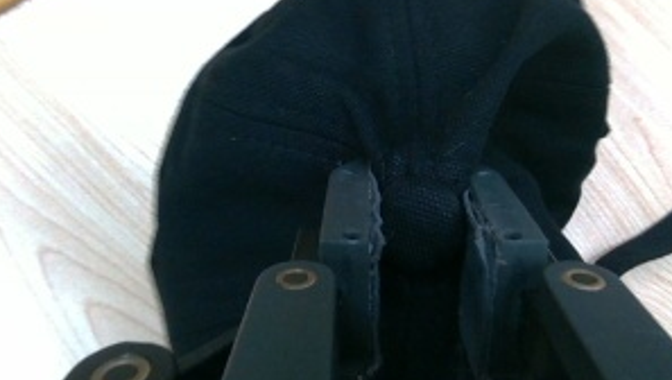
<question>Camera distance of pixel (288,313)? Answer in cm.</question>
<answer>~6.4 cm</answer>
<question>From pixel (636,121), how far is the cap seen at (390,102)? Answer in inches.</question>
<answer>~6.7 in</answer>
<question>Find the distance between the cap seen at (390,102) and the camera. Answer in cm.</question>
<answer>~10.7 cm</answer>
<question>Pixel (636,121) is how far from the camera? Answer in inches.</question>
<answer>~8.6 in</answer>
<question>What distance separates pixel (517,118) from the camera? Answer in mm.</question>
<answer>~139 mm</answer>
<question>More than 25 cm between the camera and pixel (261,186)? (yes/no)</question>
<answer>no</answer>
